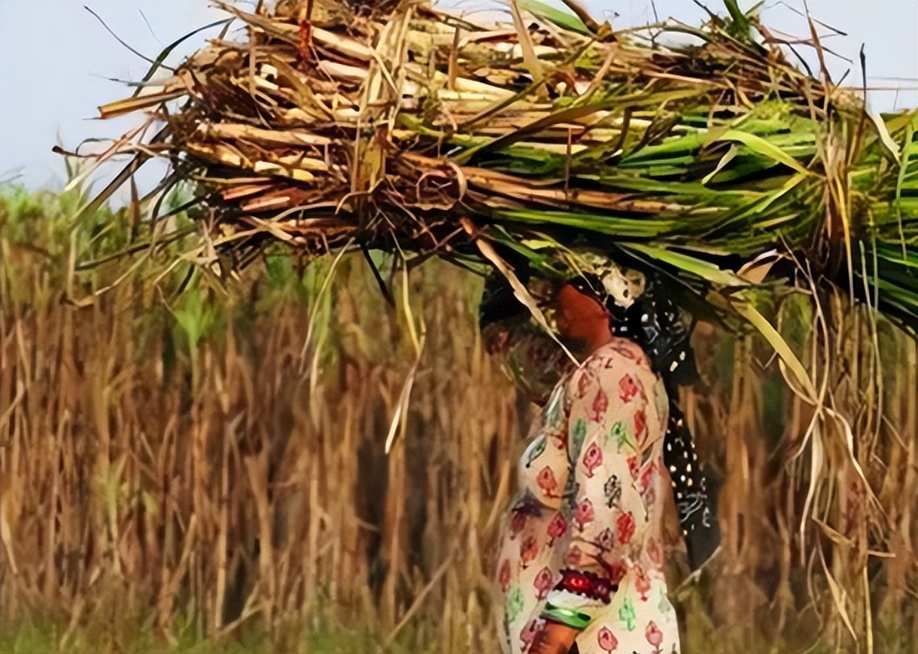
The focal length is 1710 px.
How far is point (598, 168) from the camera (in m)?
2.988
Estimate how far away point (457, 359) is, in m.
3.599
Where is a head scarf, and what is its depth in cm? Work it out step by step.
Pixel: (668, 360)
Opposite edges: (593, 275), (720, 539)
Size in the image = √((720 − 593)² + (539 − 275)²) = 293 px
True size ≈ 54.0 cm
Distance from the camera = focal length × true size / size in the image = 1710 × 54.0 / 293 = 315.2 cm
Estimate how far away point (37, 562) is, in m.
3.539
